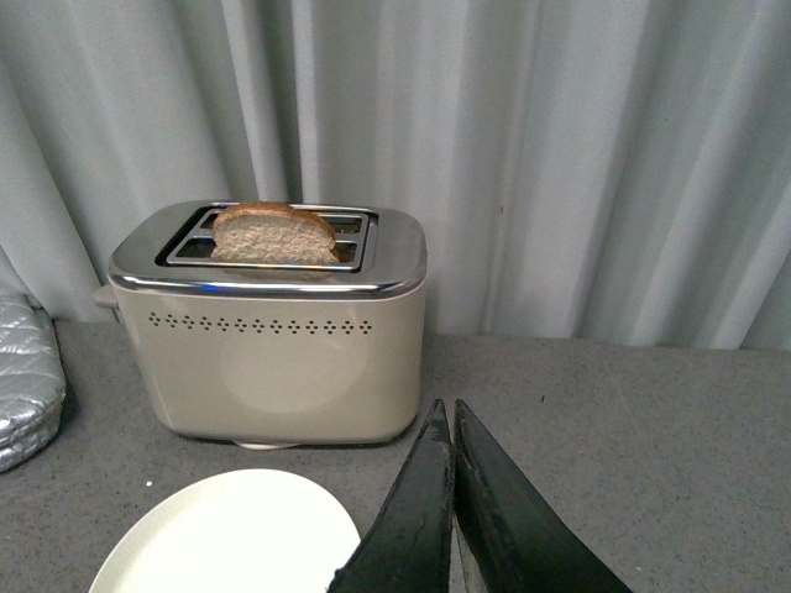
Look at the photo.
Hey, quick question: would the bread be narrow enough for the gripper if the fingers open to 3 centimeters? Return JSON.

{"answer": false}

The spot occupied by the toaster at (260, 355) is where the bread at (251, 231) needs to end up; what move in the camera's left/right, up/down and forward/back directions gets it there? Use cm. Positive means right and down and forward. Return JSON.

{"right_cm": 0.3, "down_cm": 9.5, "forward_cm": 1.2}

